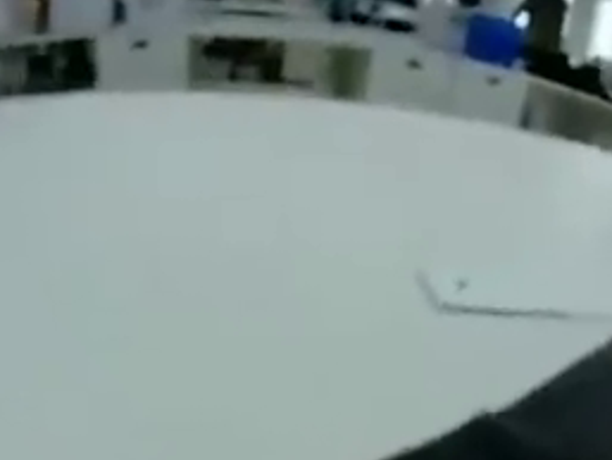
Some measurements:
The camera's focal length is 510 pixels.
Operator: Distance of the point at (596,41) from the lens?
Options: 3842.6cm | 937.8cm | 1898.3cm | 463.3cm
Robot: 463.3cm
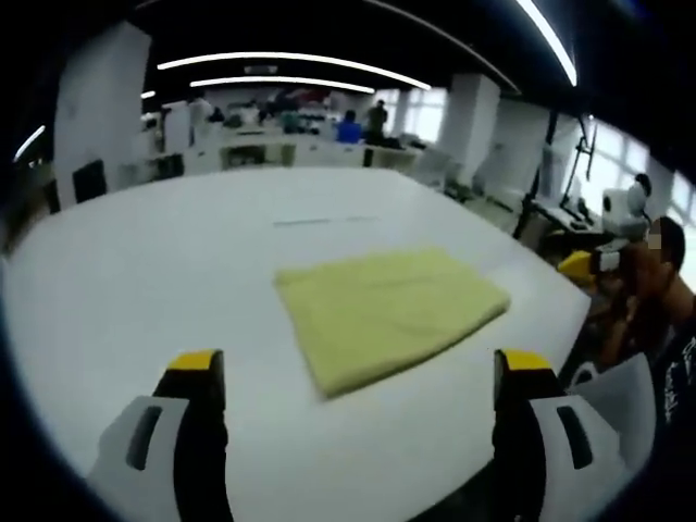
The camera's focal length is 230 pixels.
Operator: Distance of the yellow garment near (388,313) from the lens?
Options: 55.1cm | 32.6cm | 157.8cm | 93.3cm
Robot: 32.6cm
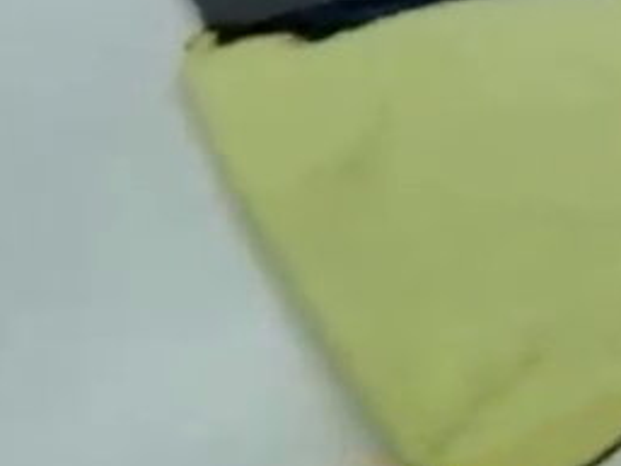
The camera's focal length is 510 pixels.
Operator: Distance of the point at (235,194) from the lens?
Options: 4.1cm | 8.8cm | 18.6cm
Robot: 18.6cm
